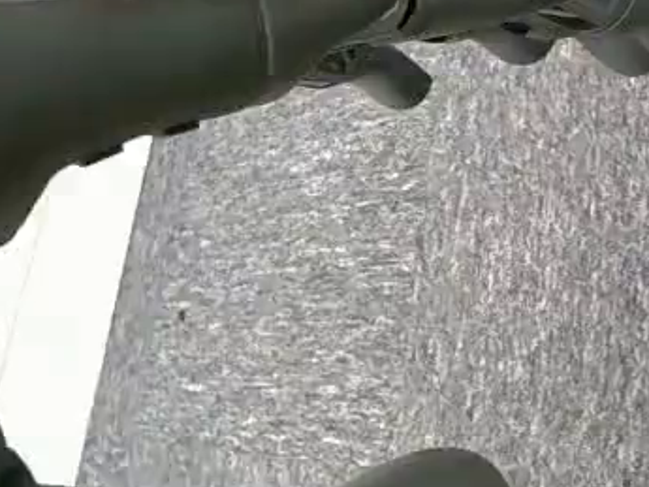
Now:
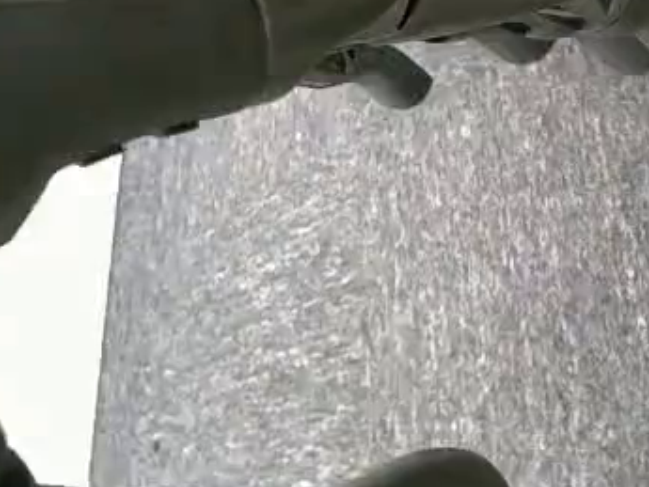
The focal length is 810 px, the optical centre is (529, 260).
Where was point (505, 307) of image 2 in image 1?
[577, 252]
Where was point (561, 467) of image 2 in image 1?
[610, 435]
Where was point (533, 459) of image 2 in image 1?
[581, 420]
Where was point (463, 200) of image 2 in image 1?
[550, 126]
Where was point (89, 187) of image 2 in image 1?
hidden
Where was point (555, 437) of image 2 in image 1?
[610, 402]
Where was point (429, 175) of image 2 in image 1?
[517, 92]
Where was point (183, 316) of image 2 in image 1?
[226, 188]
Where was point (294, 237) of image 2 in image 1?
[357, 129]
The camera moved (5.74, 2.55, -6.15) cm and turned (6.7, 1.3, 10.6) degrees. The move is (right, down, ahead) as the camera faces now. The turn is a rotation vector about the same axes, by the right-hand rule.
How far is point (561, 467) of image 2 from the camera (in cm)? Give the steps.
In image 1: (610, 435)
Lens distortion: small
Corrected for the turn = (610, 435) rotated by (-6.7, -1.3, -10.6) degrees = (634, 519)
Parallax in x = 634 - 561 = 73 px
Pixels from centre = 634 - 529 = 105 px
Depth = (focal length · move right - pixels from centre · move ahead) / parallax = (810 · 5.74 - 105 · (-6.15)) / 73 = (4649.4 - (-645.75)) / 73 = 5295.15 / 73 = 72.5 cm
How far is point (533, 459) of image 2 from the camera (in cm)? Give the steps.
In image 1: (581, 420)
Lens distortion: small
Corrected for the turn = (581, 420) rotated by (-6.7, -1.3, -10.6) degrees = (602, 509)
Parallax in x = 602 - 533 = 69 px
Pixels from centre = 602 - 529 = 73 px
Depth = (focal length · move right - pixels from centre · move ahead) / parallax = (810 · 5.74 - 73 · (-6.15)) / 69 = (4649.4 - (-448.95)) / 69 = 5098.35 / 69 = 73.9 cm
